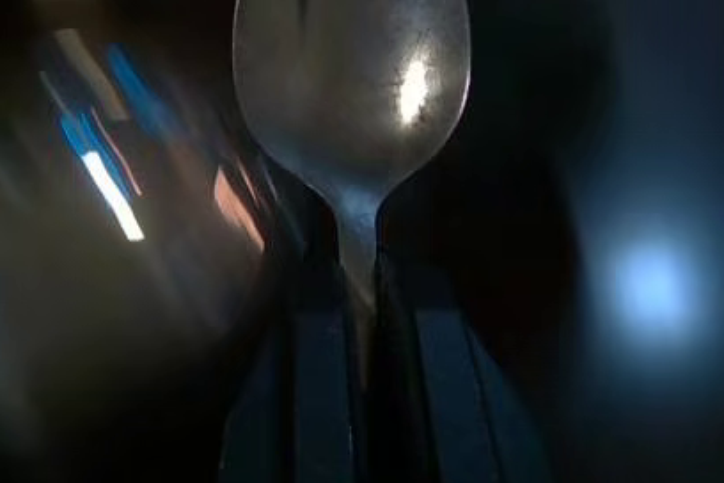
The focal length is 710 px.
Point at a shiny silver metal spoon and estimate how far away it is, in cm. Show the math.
Position in the image: (352, 11)
Endpoints: (240, 101), (464, 101)
Size in the image = 464 - 240 = 224 px
Real size: about 3.8 cm
Depth = focal length * real size / size in the image = 710 * 3.8 / 224 = 12.0 cm
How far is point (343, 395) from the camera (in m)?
0.074
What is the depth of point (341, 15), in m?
0.118
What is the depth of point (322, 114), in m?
0.118
